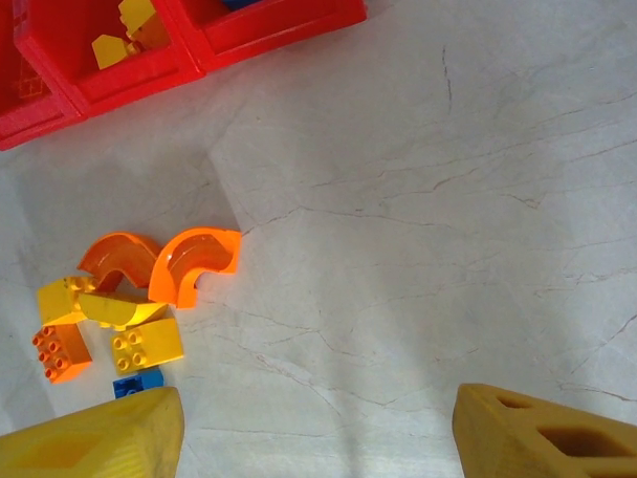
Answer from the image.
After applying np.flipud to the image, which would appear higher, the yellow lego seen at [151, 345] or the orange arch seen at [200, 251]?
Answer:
the yellow lego
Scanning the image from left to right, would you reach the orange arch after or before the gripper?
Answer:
before
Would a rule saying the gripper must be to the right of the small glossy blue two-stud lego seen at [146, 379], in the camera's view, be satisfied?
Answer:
yes
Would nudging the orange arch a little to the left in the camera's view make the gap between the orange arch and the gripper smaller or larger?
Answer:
larger
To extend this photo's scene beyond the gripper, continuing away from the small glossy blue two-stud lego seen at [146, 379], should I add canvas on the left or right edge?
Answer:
right
